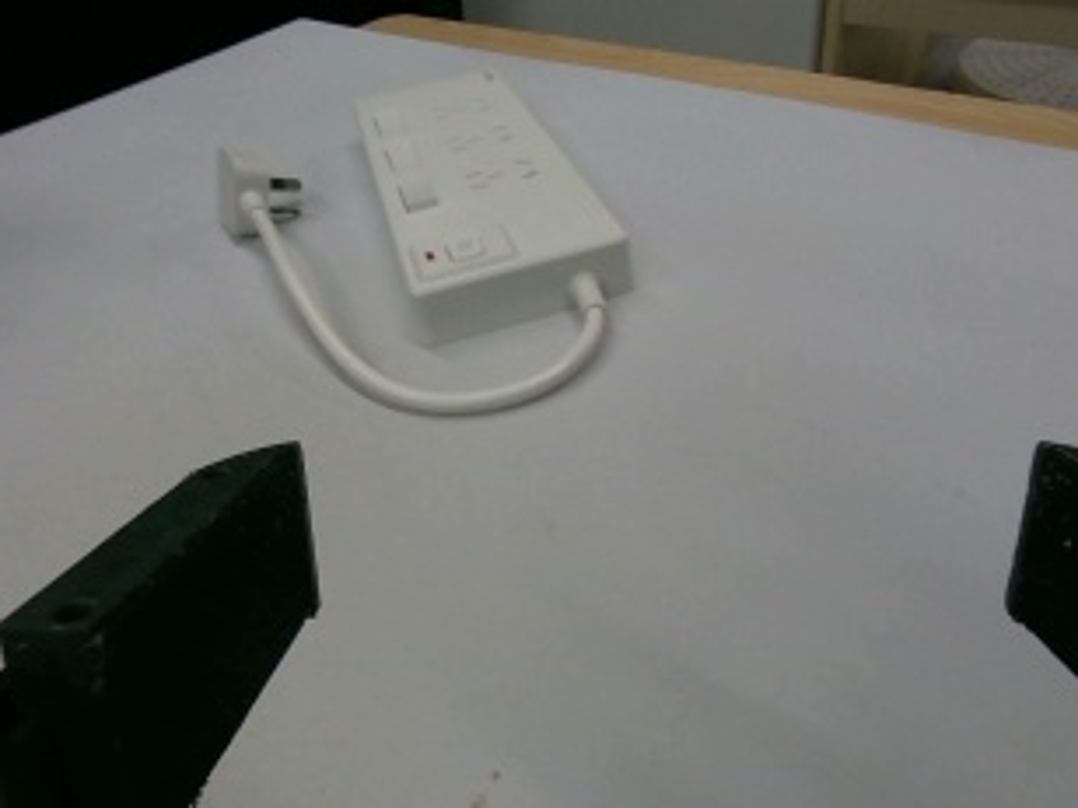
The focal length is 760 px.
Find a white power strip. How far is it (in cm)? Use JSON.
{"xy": [505, 225], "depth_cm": 30.5}
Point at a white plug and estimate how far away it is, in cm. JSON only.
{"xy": [243, 169], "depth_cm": 35.1}
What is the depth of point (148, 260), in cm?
36.7
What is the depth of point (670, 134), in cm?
41.2
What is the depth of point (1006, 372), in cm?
25.1
